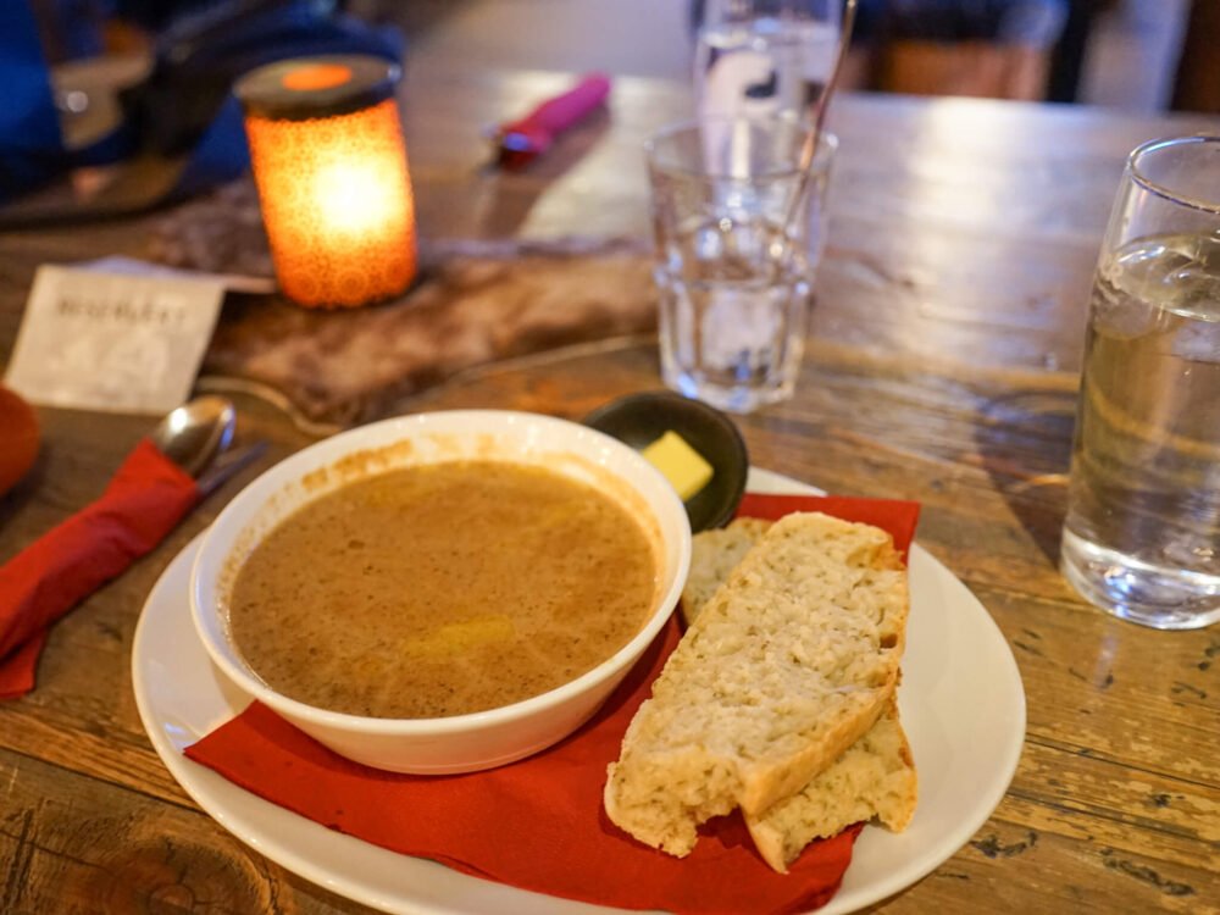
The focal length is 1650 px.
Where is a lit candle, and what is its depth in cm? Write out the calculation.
Pixel: (331, 178)
Opposite edges: (309, 59), (358, 303)
Span in pixels = sqrt((358 - 309)**2 + (303 - 59)**2) = 249 px
Actual span ~ 10.4 cm
Depth = focal length * actual span / span in pixels = 1650 * 10.4 / 249 = 68.9 cm
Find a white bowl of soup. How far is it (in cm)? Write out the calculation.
Pixel: (443, 586)
Opposite edges: (198, 622), (688, 545)
Span in pixels = sqrt((688 - 198)**2 + (622 - 545)**2) = 496 px
Actual span ~ 15.4 cm
Depth = focal length * actual span / span in pixels = 1650 * 15.4 / 496 = 51.2 cm
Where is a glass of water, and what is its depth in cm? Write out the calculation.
Pixel: (737, 254)
Opposite edges: (727, 408), (744, 120)
Span in pixels = sqrt((744 - 727)**2 + (408 - 120)**2) = 289 px
Actual span ~ 11.6 cm
Depth = focal length * actual span / span in pixels = 1650 * 11.6 / 289 = 66.2 cm
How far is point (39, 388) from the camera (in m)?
0.677
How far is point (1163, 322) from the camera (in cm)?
49.0
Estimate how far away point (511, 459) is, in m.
0.569
